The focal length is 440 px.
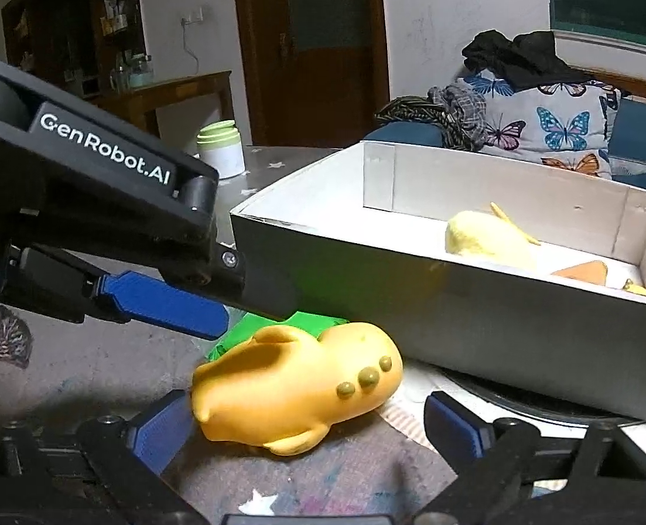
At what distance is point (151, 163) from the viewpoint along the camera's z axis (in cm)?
9.9

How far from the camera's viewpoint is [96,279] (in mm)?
160

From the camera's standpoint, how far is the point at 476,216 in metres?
0.250

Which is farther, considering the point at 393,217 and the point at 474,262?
the point at 393,217

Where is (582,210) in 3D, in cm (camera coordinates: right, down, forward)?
(21.7, -4.7, 31.6)

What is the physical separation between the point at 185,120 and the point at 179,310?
2.775 m

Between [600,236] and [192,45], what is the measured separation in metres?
2.687

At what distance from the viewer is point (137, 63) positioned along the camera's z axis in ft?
7.903

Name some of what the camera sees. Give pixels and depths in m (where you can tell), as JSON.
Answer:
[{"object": "green packet", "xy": [308, 323]}, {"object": "yellow plush", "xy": [484, 238], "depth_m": 0.237}, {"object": "orange squishy toy", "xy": [302, 384], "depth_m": 0.171}, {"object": "green lid", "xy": [218, 129], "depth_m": 0.575}, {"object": "white box", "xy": [484, 296], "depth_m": 0.193}]

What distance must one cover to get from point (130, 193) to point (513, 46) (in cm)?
181.2

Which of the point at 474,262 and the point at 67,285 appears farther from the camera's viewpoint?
the point at 474,262

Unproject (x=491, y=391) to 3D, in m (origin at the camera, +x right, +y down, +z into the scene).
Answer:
(0.090, 0.067, 0.213)

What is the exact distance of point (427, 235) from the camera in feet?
1.207

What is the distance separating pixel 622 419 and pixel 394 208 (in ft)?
0.912

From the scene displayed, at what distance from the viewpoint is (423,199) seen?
0.389 metres

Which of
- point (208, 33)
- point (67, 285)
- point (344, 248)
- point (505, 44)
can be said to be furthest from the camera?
point (208, 33)

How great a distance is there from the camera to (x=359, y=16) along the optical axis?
2.070 meters

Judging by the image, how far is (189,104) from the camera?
2563 millimetres
